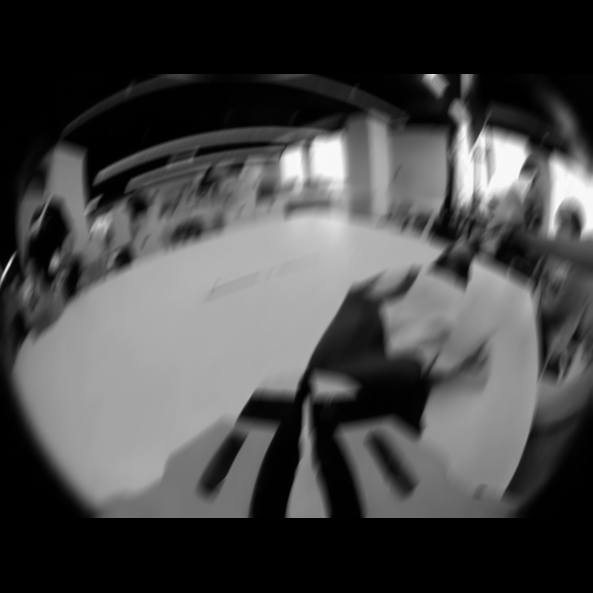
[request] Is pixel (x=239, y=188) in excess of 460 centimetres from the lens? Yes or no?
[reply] No
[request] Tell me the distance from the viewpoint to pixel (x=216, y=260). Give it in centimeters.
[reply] Around 55 centimetres
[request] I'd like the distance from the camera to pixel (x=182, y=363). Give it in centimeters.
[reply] Around 23 centimetres
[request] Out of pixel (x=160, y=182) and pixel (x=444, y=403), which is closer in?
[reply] Pixel (x=444, y=403)
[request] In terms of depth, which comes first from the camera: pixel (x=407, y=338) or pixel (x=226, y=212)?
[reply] Pixel (x=407, y=338)
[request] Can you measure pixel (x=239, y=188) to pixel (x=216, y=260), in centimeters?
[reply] Around 195 centimetres
